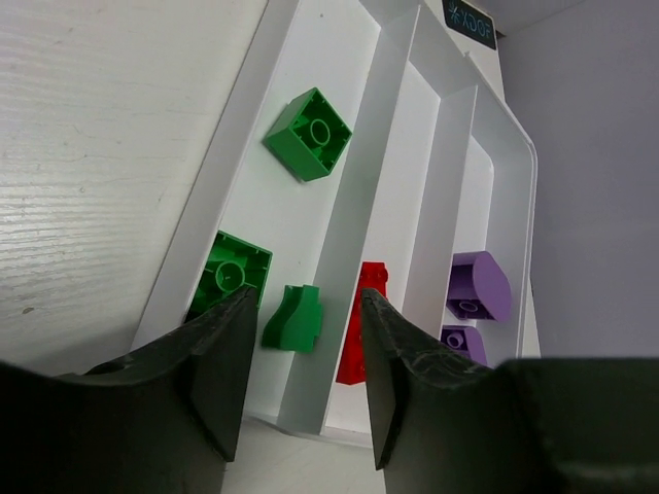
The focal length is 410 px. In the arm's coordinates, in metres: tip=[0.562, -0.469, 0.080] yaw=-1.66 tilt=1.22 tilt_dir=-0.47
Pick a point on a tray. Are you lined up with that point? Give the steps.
Tray: pixel (355, 206)
Going straight down, the gripper lands at: (229, 301)
Gap right in the image ≈ 0.062 m
Gap up in the image ≈ 0.053 m
Image right, in the arm's axes = (cos(yaw), sin(yaw)) = (cos(-1.66), sin(-1.66)) = (-0.089, -0.996)
Image up, in the arm's axes = (-sin(yaw), cos(yaw)) = (0.996, -0.089)
Move = gap right × image right + gap up × image up = 0.062 × (-0.089, -0.996) + 0.053 × (0.996, -0.089) = (0.047, -0.066) m
Goal = tip + move = (0.562, -0.469) + (0.047, -0.066) = (0.609, -0.535) m
Length of the move = √(0.047² + (-0.066)²) = 0.081 m
Lined up (within 0.02 m)? 0.081 ≥ 0.02, so no
